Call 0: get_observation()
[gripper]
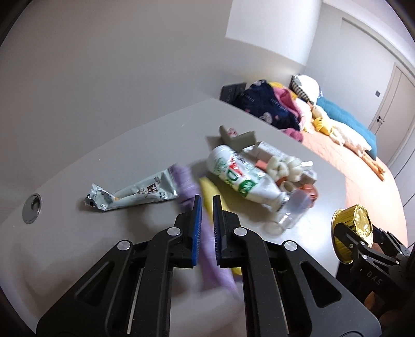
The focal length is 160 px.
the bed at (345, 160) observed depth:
94.4 centimeters
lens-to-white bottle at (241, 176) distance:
23.7 centimeters
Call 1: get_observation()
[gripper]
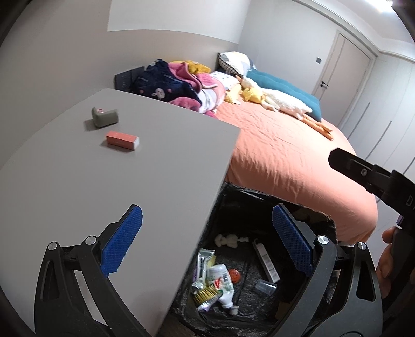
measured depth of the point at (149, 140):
30.2 centimeters
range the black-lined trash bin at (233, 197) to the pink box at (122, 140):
28.2 centimeters
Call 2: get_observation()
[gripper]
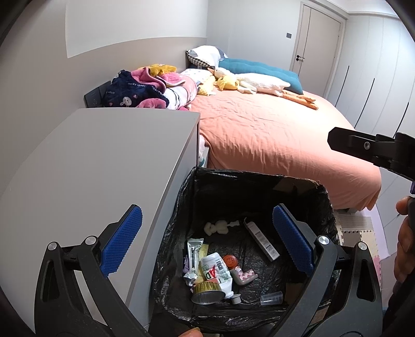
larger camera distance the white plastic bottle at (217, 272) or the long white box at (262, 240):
The long white box
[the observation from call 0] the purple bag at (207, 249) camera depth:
15.0 centimeters
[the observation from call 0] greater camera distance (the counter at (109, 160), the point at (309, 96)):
The point at (309, 96)
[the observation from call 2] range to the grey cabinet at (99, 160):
26.4 centimeters
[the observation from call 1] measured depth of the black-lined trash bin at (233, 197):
38.8 centimeters
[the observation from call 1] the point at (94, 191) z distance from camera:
20.0 centimeters
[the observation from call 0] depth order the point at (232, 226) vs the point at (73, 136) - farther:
The point at (73, 136)
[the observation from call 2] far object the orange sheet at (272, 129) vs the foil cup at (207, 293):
The orange sheet
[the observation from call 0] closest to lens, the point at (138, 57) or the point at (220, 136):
The point at (138, 57)
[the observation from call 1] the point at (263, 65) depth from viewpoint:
227.1 centimeters
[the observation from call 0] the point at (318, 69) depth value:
185.1 centimeters
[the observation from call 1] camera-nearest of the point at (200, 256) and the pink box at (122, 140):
The pink box at (122, 140)
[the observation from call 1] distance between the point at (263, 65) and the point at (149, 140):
280.6 centimeters
